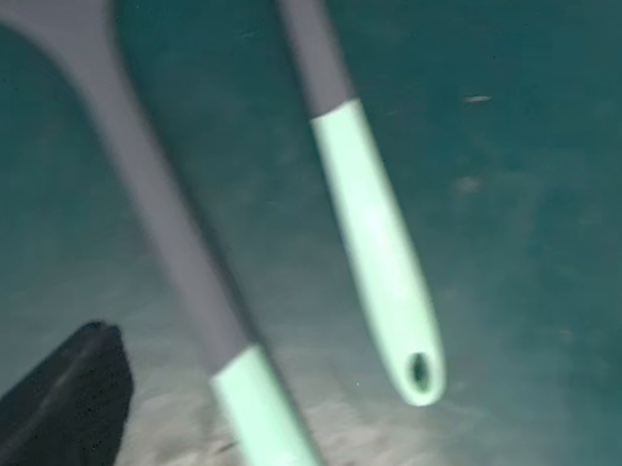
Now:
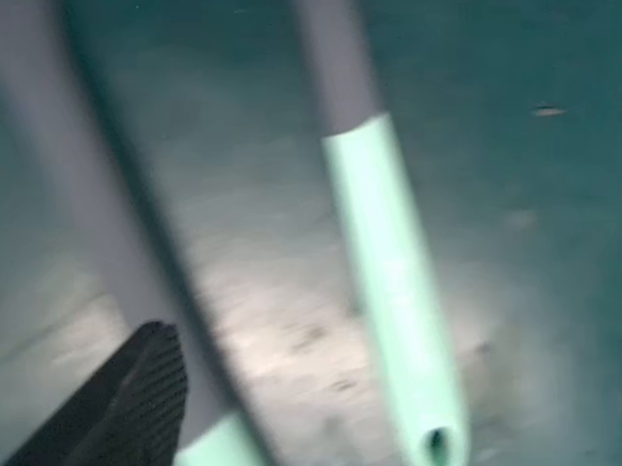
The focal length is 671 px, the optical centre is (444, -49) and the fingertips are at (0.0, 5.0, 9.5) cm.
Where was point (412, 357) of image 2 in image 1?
[391, 290]
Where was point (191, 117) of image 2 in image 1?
[214, 116]
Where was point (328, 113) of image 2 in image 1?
[313, 100]
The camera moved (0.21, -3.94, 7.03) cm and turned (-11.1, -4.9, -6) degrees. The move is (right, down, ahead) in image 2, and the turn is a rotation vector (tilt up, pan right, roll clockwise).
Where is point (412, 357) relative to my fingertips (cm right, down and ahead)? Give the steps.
Same point in image 1: (391, 290)
Lens distortion: small
Without the rotation = (391, 290) rotated by (11.1, 4.9, 6) degrees = (424, 135)
Parallax in y = 135 - 357 = -222 px
Pixels from centre = 135 - (-49) = 184 px
Depth = (focal length * move down - pixels from centre * move ahead) / parallax = (671 * (-3.94) - 184 * 7.03) / (-222) = (-2643.74 - 1293.52) / (-222) = -3937.26 / (-222) = 17.7 cm
Right of the camera ~ -0.8 cm
Down from the camera ~ 10.0 cm
Offset = (right, down, depth) - fingertips = (-0.8, 10.0, 17.7) - (0.0, 5.0, 9.5) = (-0.8, 5.0, 8.2) cm
Between the fingers? no
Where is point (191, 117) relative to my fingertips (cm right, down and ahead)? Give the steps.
Same point in image 1: (214, 116)
Lens distortion: small
Without the rotation = (214, 116) rotated by (11.1, 4.9, 6) degrees = (273, -40)
Parallax in y = -40 - 117 = -157 px
Pixels from centre = -40 - (-49) = 9 px
Depth = (focal length * move down - pixels from centre * move ahead) / parallax = (671 * (-3.94) - 9 * 7.03) / (-157) = (-2643.74 - 63.27) / (-157) = -2707.01 / (-157) = 17.2 cm
Right of the camera ~ -6.5 cm
Down from the camera ~ 4.0 cm
Offset = (right, down, depth) - fingertips = (-6.5, 4.0, 17.2) - (0.0, 5.0, 9.5) = (-6.5, -1.0, 7.7) cm
Between the fingers? no
